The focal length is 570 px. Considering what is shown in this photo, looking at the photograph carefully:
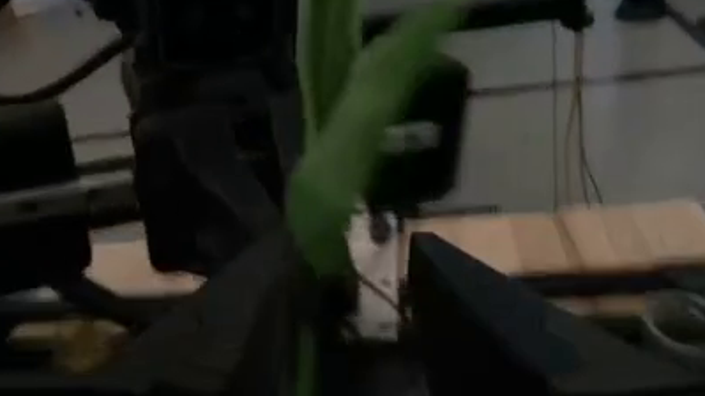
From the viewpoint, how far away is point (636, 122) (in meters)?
2.307

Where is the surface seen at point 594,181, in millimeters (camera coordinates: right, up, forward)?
(819, 62, 2056)

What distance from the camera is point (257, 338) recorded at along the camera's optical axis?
79mm

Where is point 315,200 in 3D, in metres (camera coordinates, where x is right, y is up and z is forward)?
(-0.009, 0.000, 0.130)

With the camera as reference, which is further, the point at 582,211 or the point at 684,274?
the point at 582,211

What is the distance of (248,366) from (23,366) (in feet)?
2.057

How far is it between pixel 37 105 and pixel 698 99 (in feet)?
8.701

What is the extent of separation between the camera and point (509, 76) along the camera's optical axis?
273.7 cm

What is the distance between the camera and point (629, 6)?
308.6cm

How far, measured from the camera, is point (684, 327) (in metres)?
0.376

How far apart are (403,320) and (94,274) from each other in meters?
0.379

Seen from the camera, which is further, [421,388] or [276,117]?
[421,388]

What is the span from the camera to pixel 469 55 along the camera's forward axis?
299.1 cm

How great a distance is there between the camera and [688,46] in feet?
8.944

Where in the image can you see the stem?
(304, 349)

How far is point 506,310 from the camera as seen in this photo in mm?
77

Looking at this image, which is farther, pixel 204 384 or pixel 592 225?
pixel 592 225
